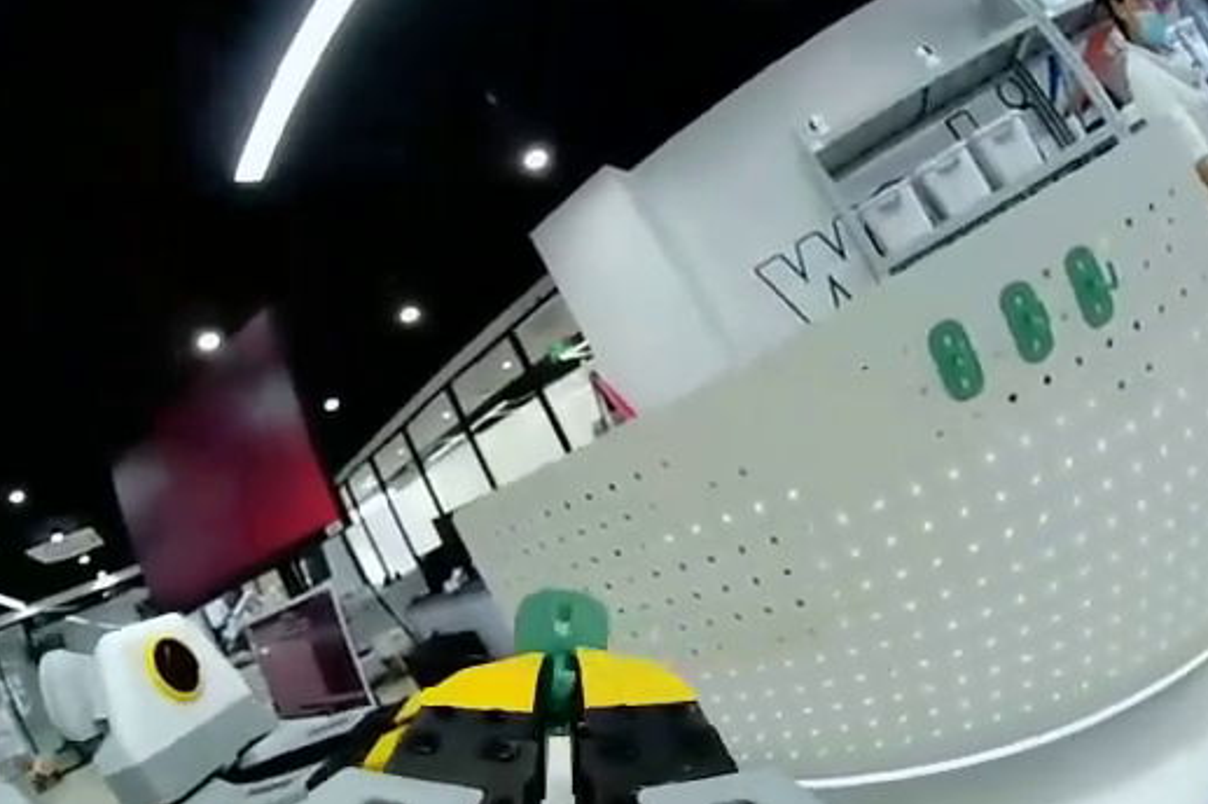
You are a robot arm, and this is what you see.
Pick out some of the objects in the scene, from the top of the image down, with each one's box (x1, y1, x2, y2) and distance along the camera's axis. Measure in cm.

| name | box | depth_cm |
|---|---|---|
| white storage bin | [858, 182, 932, 255] | 153.4 |
| red monitor screen | [114, 313, 339, 612] | 64.6 |

